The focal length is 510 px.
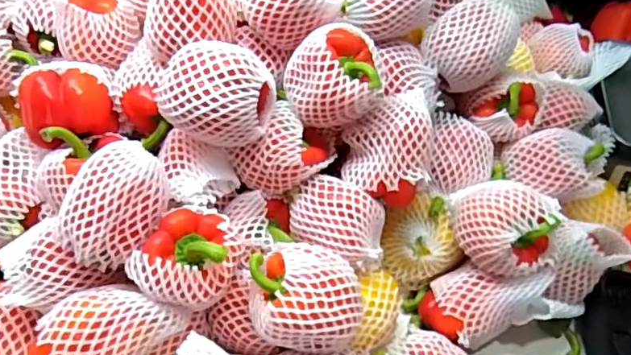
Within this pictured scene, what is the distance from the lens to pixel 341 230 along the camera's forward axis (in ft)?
1.670

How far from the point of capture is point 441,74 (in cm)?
60.2

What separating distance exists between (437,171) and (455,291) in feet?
0.458

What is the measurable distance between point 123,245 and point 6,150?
8.10 inches

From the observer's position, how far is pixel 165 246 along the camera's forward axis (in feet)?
1.537

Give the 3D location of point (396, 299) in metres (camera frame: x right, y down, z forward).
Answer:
(0.086, 0.129, 0.544)

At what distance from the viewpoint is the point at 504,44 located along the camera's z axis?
0.584 m

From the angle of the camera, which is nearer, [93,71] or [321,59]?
[321,59]

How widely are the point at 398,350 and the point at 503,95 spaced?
0.317 meters

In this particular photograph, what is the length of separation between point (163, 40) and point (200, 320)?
293 mm

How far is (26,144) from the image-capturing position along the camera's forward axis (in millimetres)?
577

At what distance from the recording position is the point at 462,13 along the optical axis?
23.12 inches

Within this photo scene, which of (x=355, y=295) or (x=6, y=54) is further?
(x=6, y=54)

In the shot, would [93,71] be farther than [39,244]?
Yes

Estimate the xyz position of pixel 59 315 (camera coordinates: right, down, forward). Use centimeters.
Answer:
(-22.2, 12.0, 45.1)

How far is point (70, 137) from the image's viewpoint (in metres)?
0.543

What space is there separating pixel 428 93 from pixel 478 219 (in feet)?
0.508

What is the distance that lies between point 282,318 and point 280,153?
0.539 feet

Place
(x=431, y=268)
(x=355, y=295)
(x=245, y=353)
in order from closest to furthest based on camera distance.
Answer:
(x=355, y=295), (x=245, y=353), (x=431, y=268)

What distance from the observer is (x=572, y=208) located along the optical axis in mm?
630

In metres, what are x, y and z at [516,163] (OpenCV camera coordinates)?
(0.245, -0.017, 0.622)

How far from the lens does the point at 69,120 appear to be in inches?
21.51

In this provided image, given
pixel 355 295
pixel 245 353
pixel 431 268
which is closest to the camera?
pixel 355 295
